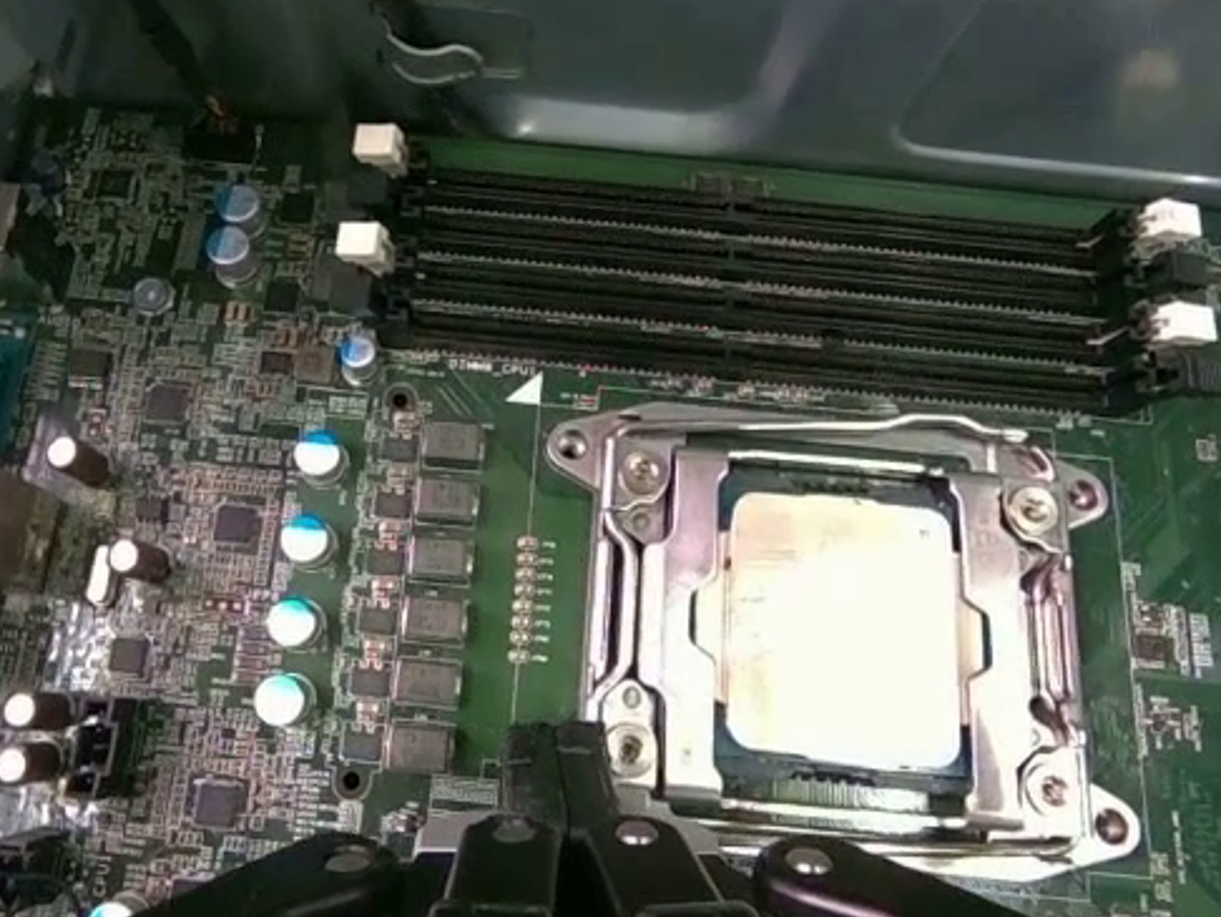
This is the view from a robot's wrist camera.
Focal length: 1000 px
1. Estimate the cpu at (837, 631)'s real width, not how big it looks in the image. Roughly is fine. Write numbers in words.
four centimetres
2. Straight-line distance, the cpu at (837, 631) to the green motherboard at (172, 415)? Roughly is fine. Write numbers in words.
twelve centimetres
